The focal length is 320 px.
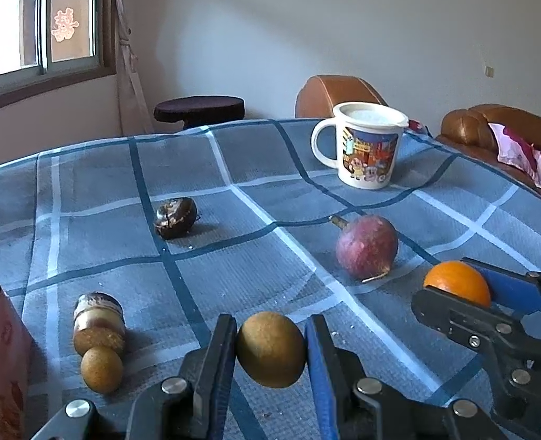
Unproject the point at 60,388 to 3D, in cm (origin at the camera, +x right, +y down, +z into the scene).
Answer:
(-12.5, 9.8, 14.2)

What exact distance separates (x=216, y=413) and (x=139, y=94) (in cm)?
250.9

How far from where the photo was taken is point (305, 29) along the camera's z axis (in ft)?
6.969

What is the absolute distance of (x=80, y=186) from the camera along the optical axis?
12.80 inches

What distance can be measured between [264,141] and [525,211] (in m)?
0.350

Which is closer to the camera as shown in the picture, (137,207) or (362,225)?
(362,225)

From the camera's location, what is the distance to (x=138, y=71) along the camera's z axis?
229.8 centimetres

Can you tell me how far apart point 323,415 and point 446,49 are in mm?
2839

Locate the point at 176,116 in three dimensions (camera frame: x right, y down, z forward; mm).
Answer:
(-595, -664, 1937)

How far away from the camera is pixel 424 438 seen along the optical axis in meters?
0.059

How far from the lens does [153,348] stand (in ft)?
0.578

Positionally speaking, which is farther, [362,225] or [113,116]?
[113,116]

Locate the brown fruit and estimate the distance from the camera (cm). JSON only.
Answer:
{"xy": [271, 349], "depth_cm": 10.3}

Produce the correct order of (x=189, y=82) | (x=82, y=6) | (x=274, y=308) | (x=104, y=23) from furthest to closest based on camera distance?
1. (x=189, y=82)
2. (x=104, y=23)
3. (x=82, y=6)
4. (x=274, y=308)

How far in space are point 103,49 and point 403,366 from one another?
2481 millimetres

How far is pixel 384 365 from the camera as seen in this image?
0.572ft

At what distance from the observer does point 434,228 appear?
32.2 centimetres

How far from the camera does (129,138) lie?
0.387m
